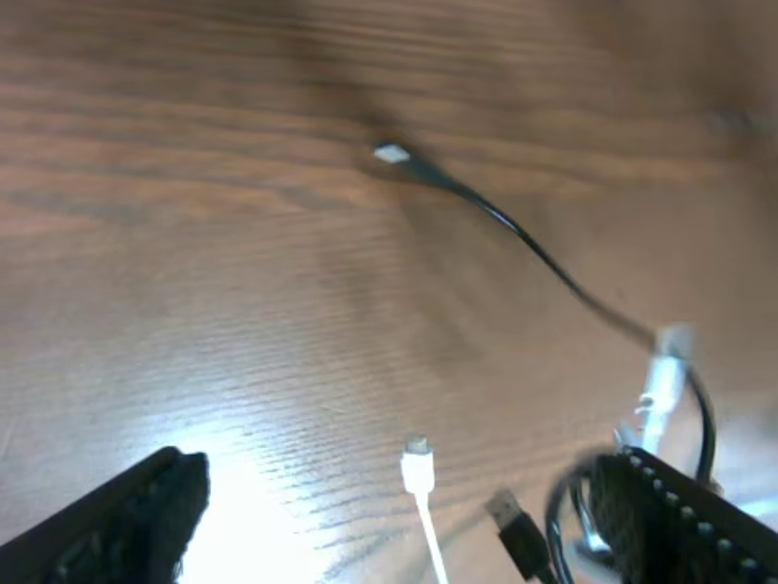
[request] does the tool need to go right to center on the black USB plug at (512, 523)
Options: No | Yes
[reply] Yes
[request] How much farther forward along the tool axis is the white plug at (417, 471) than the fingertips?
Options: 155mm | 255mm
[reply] 155mm
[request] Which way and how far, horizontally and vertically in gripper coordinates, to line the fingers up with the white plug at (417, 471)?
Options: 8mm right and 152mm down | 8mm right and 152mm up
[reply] 8mm right and 152mm down
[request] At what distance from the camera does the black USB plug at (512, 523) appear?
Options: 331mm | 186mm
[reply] 331mm
